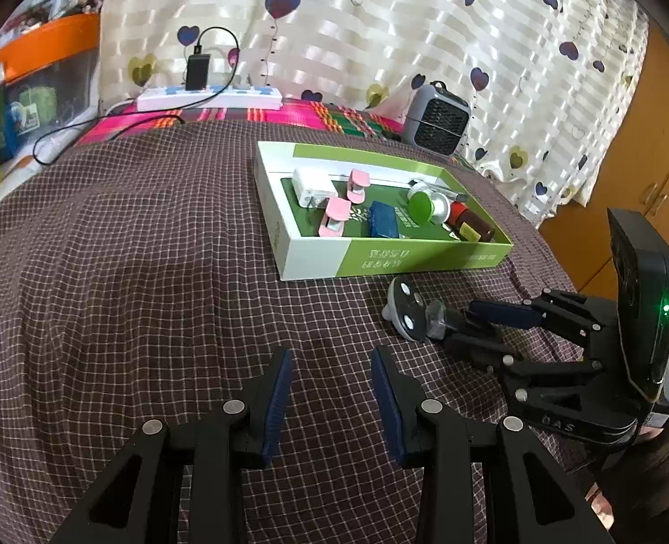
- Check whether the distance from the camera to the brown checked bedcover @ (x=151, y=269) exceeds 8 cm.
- yes
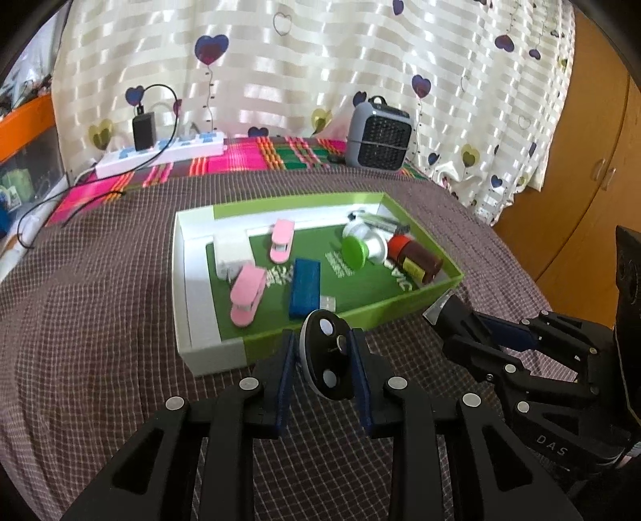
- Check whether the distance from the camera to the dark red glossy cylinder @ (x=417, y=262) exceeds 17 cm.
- yes
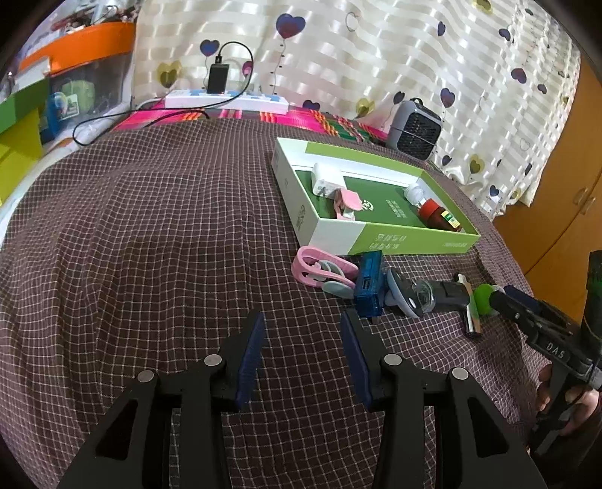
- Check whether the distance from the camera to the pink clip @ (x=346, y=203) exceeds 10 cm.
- yes
